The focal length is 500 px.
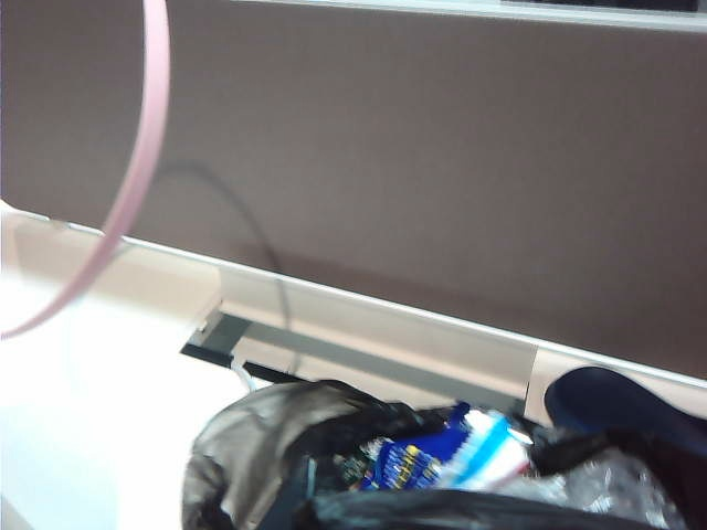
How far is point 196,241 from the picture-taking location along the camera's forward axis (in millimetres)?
637

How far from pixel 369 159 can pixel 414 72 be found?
0.302ft

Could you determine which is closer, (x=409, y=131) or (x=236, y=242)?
(x=409, y=131)

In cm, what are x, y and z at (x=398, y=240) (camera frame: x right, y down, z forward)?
(3.8, -2.3, 50.2)

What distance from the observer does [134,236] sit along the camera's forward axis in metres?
0.687

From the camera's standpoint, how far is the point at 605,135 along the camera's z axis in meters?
0.358

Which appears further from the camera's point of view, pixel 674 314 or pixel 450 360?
pixel 450 360

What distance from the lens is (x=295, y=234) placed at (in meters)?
0.556

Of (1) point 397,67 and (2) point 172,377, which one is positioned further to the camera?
(2) point 172,377

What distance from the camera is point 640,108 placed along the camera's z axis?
0.338 m

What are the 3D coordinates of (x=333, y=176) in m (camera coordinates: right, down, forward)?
(-0.026, -0.083, 0.477)

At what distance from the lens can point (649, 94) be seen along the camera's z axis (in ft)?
1.083

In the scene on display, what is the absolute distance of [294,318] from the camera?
601mm

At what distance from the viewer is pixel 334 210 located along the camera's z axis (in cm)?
50.8

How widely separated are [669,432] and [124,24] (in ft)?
1.949

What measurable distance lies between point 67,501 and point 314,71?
1.430 feet

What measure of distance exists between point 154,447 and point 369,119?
14.55 inches
